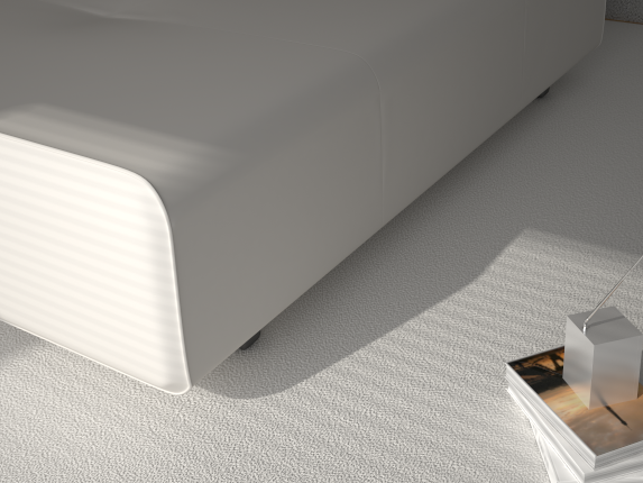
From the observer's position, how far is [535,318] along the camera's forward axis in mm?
2114

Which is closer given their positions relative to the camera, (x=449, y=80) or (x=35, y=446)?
(x=35, y=446)

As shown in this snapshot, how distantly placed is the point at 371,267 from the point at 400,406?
0.49 metres

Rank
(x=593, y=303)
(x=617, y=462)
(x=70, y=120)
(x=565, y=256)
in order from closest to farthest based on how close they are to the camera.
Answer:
(x=617, y=462) → (x=70, y=120) → (x=593, y=303) → (x=565, y=256)

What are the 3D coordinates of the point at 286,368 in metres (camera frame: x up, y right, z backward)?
(-0.25, -0.07, -2.00)

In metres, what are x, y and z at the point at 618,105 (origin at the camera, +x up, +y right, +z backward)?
(0.43, 0.93, -3.10)

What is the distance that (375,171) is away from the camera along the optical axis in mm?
2147

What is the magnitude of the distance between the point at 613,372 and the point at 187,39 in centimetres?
115

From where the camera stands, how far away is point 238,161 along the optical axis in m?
1.74

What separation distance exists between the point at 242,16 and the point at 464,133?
629 mm

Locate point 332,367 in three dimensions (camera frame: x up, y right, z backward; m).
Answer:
(-0.25, 0.02, -2.00)

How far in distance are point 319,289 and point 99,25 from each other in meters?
0.83

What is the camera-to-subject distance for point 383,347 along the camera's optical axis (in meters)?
2.05

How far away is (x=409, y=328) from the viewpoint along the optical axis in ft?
6.90

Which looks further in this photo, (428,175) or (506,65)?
(506,65)

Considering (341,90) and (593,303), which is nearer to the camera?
(341,90)

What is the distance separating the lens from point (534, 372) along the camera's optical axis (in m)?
1.80

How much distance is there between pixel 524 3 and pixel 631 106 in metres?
0.65

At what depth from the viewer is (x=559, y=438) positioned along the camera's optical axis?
67.0 inches

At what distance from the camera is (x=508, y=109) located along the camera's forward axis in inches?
107

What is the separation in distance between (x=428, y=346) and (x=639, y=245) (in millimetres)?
643

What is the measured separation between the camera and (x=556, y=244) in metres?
2.37

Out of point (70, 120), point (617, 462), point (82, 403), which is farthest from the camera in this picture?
point (82, 403)
